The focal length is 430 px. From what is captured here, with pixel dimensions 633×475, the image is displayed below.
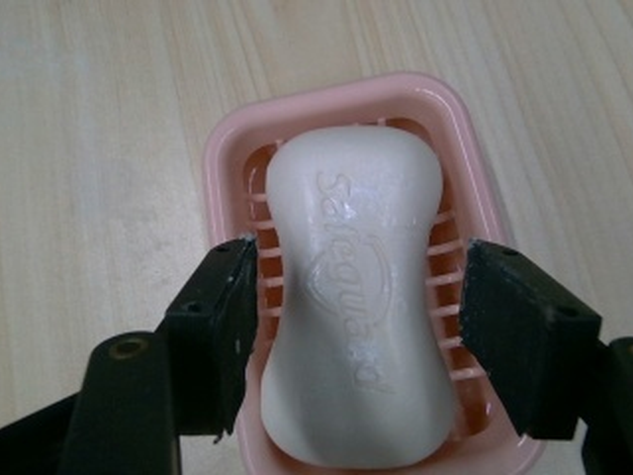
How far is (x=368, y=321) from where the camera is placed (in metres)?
0.100

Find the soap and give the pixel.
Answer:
(361,297)

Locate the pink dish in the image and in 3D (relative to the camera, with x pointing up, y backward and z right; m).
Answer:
[226, 149], at (0.027, -0.130, -0.027)

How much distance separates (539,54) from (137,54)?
0.161m

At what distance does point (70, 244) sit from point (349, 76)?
0.127 meters

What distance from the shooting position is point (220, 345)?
2.70 inches

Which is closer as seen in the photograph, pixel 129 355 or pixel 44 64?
pixel 129 355

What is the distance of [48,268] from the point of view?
0.165 metres

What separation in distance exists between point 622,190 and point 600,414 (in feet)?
0.390

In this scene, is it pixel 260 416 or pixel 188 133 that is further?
pixel 188 133

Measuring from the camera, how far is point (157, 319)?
15.7 centimetres

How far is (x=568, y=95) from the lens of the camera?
0.520 ft

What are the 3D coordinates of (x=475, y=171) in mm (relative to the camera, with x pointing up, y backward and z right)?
(19, -123, 46)

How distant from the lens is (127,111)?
0.175 metres

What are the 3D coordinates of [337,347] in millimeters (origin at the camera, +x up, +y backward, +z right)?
(-26, -100, 5)

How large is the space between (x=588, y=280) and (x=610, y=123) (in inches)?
2.30

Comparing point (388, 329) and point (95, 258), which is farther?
point (95, 258)

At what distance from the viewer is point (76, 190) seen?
0.559ft

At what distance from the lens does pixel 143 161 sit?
0.170 metres
